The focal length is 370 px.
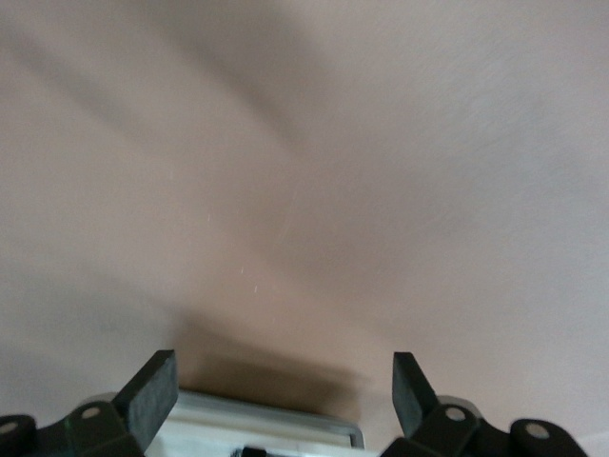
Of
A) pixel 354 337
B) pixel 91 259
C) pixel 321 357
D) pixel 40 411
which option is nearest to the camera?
pixel 91 259

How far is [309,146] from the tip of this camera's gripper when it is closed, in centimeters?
14.0

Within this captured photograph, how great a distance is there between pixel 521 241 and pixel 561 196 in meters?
0.044

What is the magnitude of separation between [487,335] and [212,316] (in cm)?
27.2

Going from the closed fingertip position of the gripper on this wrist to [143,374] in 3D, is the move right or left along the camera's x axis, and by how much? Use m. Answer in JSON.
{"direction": "left", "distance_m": 0.047}

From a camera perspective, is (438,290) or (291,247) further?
(438,290)

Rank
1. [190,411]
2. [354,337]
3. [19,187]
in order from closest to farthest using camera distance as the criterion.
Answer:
1. [19,187]
2. [354,337]
3. [190,411]

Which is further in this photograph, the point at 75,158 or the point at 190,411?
the point at 190,411

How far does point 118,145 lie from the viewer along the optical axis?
0.801ft

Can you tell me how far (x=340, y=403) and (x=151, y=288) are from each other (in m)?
0.281

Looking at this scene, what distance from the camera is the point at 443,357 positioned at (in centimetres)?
39.1

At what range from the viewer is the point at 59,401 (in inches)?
19.32

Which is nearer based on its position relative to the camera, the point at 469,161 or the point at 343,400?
the point at 469,161

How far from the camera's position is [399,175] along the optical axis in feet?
0.822

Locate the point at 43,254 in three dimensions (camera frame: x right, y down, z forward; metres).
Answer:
(-0.227, 0.019, 0.314)

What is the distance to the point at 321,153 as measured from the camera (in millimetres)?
242

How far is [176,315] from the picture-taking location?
0.362 metres

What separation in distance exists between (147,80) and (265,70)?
7.1 centimetres

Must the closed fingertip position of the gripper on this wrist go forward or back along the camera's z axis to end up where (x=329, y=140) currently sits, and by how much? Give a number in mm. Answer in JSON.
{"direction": "forward", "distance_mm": 72}

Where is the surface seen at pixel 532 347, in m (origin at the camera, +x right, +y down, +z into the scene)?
(0.229, 0.117, 0.372)

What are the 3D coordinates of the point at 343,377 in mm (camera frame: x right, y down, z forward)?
(41, 168, 427)

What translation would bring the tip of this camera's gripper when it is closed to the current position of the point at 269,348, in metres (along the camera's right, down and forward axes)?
(-0.030, 0.062, 0.230)

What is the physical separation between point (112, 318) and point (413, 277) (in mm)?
296

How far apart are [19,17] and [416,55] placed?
216 mm

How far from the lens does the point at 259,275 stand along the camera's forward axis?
1.048 feet

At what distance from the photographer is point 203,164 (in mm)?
251

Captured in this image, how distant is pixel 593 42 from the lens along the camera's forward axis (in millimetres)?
194
